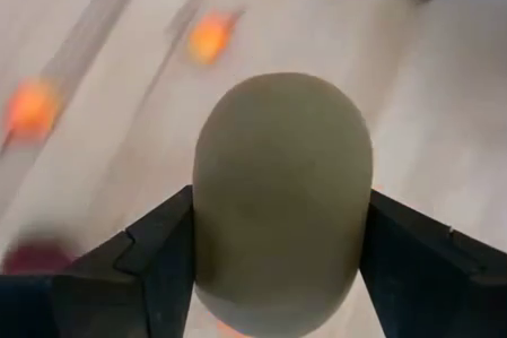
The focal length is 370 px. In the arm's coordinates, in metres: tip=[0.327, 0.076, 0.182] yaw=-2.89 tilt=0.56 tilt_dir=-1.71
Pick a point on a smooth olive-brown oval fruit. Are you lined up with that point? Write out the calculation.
Smooth olive-brown oval fruit: pixel (282, 200)
Where the gripper would land: (271, 199)
Gap right in the image ≈ -0.005 m (measured parallel to the ground, though from here the point appears right of the landing spot)
Gap up in the image ≈ -0.001 m
Image right, in the arm's axes = (cos(yaw), sin(yaw)) = (cos(-2.89), sin(-2.89)) = (-0.969, -0.249)
Image up, in the arm's axes = (-sin(yaw), cos(yaw)) = (0.249, -0.969)
Move = gap right · image right + gap up · image up = -0.005 · (-0.969, -0.249) + (-0.001) · (0.249, -0.969) = (0.005, 0.002) m
Goal = tip + move = (0.327, 0.076) + (0.005, 0.002) = (0.332, 0.078) m
Distance to move = √(0.005² + 0.002²) = 0.005 m
Lined up (within 0.02 m)? 0.005 < 0.02, so yes
